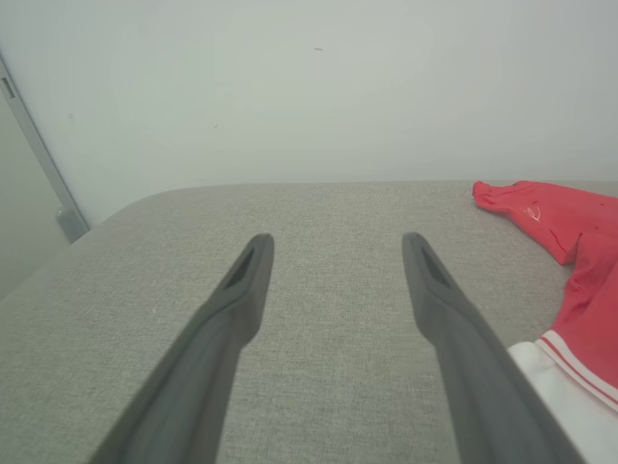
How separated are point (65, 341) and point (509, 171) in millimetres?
655

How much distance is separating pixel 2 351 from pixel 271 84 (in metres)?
0.488

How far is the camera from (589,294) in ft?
0.678

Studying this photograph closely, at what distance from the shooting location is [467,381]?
61mm

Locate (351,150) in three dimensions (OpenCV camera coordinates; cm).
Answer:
(7.9, -15.3, 60.3)

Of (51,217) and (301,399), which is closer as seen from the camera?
(301,399)

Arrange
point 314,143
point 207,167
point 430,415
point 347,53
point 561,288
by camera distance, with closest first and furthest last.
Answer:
point 430,415
point 561,288
point 347,53
point 314,143
point 207,167

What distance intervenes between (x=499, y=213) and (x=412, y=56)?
31.3 cm

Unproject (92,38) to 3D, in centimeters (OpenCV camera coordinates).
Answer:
(-38.0, -33.8, 58.6)

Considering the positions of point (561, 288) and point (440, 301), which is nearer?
point (440, 301)

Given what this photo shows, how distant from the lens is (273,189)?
0.463 m

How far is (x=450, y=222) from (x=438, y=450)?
0.219 m

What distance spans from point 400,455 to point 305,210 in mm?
271

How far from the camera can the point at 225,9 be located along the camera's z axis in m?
0.513

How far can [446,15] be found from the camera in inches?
17.57

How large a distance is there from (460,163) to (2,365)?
638mm

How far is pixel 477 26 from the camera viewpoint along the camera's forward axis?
44.4cm

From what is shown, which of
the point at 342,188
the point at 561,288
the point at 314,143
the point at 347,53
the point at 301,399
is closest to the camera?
the point at 301,399

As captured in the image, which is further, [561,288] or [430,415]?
[561,288]

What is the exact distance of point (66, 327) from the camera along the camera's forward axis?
28.7 cm

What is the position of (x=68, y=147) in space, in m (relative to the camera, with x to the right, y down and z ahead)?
(-0.514, -0.182, 0.739)

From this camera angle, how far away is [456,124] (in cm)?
53.2

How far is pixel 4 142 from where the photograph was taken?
665 millimetres
